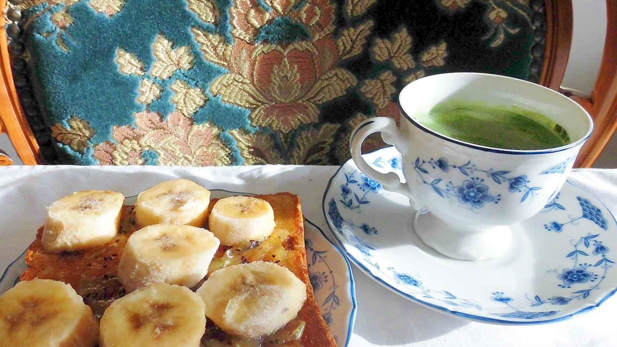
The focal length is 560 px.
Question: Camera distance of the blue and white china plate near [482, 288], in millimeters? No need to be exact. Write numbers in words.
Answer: Two hundred forty-two millimetres

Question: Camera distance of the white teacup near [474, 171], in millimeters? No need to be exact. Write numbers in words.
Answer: Two hundred thirty-five millimetres

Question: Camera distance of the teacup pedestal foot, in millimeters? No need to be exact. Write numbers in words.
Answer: Two hundred sixty-one millimetres

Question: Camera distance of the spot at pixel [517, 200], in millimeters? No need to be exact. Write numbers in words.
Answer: Two hundred thirty-nine millimetres

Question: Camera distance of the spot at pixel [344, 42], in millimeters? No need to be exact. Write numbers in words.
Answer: Three hundred sixty-two millimetres

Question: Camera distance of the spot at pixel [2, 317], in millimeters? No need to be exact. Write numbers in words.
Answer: One hundred ninety-seven millimetres

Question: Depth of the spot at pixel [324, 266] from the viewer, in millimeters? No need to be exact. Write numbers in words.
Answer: Two hundred forty-four millimetres

